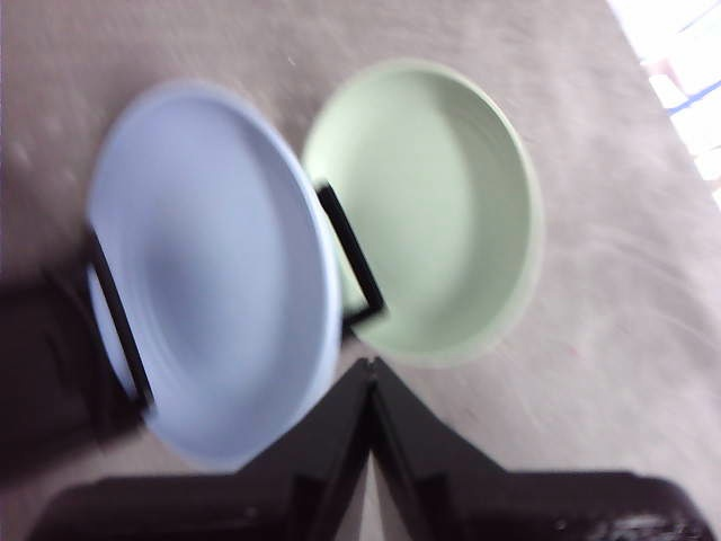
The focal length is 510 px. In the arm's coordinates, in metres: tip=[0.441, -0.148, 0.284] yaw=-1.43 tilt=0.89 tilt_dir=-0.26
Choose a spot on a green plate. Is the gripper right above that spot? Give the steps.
Green plate: at (424, 162)
Going straight down, the gripper lands at: (221, 460)
Offset right in the picture ≈ 0.106 m
Offset up in the picture ≈ 0.195 m
Picture right, in the arm's axes = (cos(yaw), sin(yaw)) = (cos(-1.43), sin(-1.43)) = (0.140, -0.990)
Picture up, in the arm's axes = (-sin(yaw), cos(yaw)) = (0.990, 0.140)
Move = offset right × picture right + offset up × picture up = 0.106 × (0.140, -0.990) + 0.195 × (0.990, 0.140) = (0.208, -0.078) m
New position = tip + move = (0.441, -0.148) + (0.208, -0.078) = (0.649, -0.226) m
Length of the move = √(0.208² + (-0.078)²) = 0.222 m
Lined up (within 0.02 m)? 0.222 ≥ 0.02, so no
